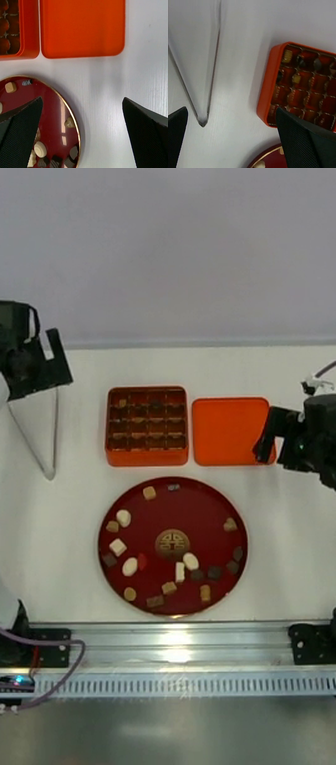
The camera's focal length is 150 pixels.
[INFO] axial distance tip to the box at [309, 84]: 16.1 cm.
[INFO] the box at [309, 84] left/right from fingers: Right by 18.4 cm.
